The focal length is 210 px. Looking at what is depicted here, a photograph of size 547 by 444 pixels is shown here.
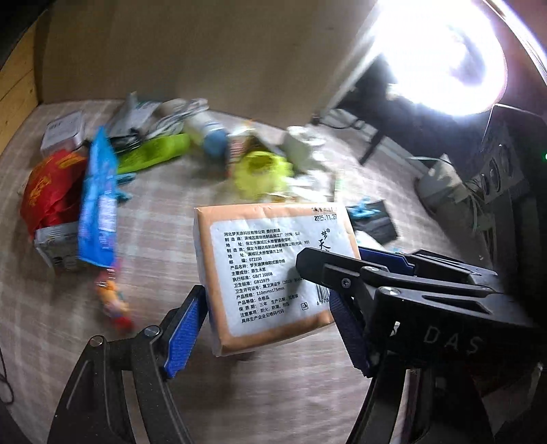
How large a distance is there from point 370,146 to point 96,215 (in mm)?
463

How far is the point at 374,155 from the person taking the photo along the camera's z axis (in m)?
0.457

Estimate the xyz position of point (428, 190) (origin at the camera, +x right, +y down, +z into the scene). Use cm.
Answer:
(44.6, -11.6, 45.7)

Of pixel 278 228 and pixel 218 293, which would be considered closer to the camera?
pixel 218 293

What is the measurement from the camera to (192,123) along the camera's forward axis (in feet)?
0.757

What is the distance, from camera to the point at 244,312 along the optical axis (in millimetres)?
104

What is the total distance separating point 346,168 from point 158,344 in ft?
1.280

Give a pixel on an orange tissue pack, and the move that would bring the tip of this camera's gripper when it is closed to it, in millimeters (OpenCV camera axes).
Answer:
(269, 269), offset (0, -14, -16)

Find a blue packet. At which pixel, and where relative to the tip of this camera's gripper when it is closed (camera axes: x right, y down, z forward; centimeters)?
(97, 204), offset (-15.2, -5.8, 0.7)

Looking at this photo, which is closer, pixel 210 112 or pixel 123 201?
pixel 123 201

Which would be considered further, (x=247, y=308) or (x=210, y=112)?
(x=210, y=112)

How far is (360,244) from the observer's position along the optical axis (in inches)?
9.96

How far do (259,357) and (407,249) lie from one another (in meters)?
0.344

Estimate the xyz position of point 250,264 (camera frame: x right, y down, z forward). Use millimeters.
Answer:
(-10, 18, 112)

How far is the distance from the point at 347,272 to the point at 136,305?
0.573 feet

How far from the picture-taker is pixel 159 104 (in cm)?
24.9

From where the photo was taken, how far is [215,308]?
0.100m

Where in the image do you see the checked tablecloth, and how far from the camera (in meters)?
(154,246), 0.182 meters

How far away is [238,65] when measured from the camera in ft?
0.776

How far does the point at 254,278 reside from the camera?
11.0cm
